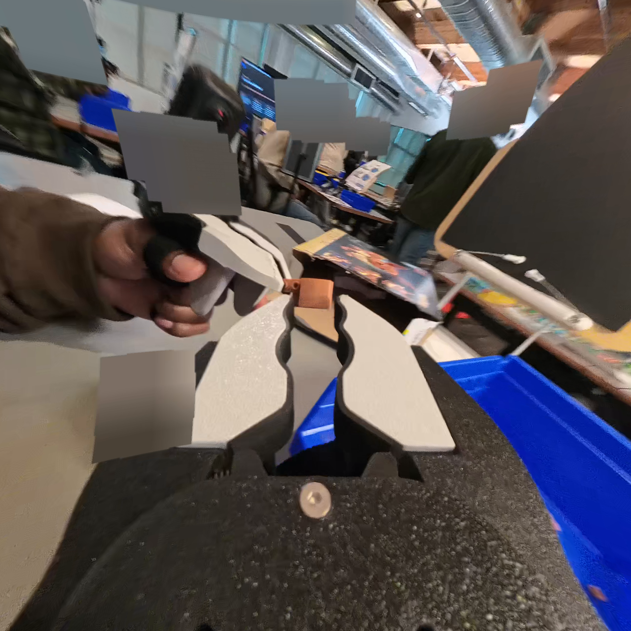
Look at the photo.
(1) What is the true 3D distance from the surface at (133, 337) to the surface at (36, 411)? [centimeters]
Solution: 9.5 cm
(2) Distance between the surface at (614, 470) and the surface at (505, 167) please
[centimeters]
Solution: 45.8 cm
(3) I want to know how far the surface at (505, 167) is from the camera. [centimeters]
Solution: 46.0 cm
